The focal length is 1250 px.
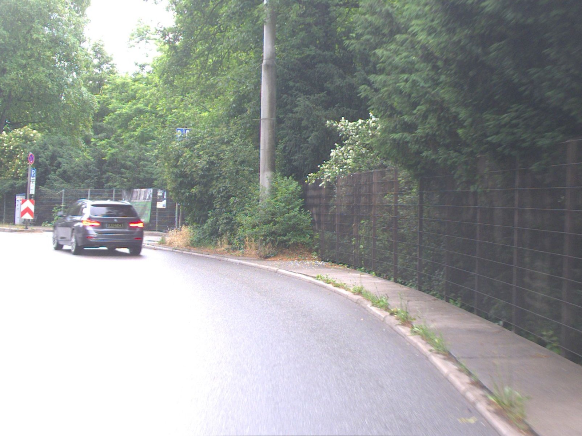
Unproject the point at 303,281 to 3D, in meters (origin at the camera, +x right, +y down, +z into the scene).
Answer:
(0.24, 1.16, 22.77)

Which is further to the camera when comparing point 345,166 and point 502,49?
point 345,166

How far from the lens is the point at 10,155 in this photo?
67.3 meters

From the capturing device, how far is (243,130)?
114ft

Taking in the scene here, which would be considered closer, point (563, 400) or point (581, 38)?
point (563, 400)

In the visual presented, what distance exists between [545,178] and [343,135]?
17.0m

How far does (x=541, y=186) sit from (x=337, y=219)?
15489mm

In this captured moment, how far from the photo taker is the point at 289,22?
33503mm

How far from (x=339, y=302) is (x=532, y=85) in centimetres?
816

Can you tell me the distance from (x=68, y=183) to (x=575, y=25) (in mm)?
56100

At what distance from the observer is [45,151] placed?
66583 millimetres

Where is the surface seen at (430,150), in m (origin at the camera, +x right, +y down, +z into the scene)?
(1.74, -0.83, 15.54)

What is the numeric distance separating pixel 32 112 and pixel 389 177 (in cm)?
5970

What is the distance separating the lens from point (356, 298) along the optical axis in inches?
747

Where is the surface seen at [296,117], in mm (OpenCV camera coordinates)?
(130, -2523, 31637)

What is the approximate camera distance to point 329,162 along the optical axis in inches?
1212

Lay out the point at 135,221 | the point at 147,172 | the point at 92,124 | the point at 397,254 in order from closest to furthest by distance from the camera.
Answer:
the point at 397,254, the point at 135,221, the point at 147,172, the point at 92,124

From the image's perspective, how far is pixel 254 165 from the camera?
3426 centimetres

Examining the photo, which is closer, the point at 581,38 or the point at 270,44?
the point at 581,38

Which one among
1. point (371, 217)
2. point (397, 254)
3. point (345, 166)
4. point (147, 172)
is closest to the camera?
point (397, 254)

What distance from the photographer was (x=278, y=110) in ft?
101

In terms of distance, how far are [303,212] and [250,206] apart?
4.79 meters

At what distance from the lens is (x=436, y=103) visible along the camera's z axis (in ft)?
48.9
